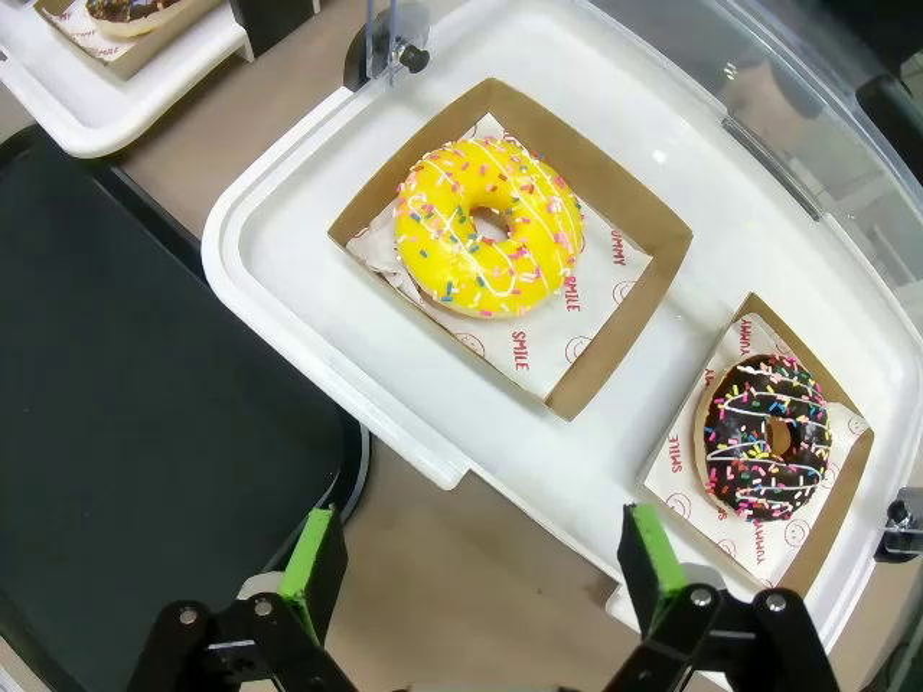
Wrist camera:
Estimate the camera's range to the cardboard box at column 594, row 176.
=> 26.6 cm.
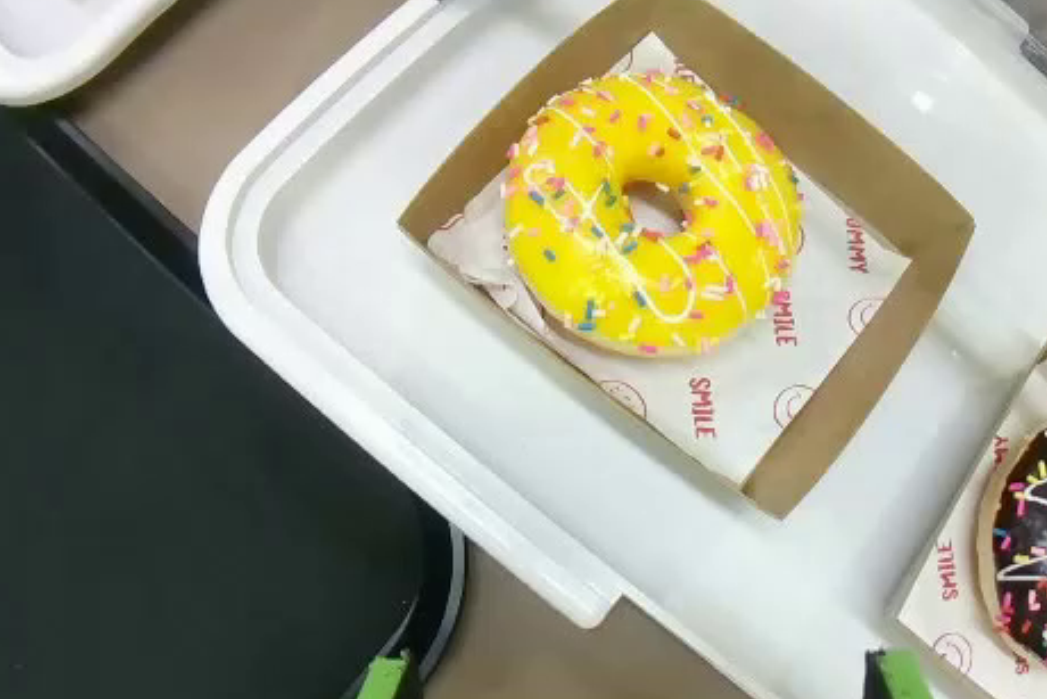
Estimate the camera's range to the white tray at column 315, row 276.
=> 24.5 cm.
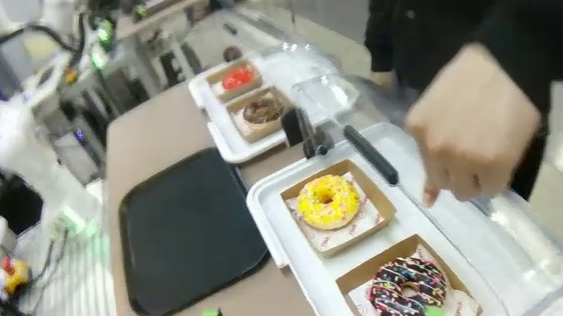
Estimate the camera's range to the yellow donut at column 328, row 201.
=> 55.4 cm.
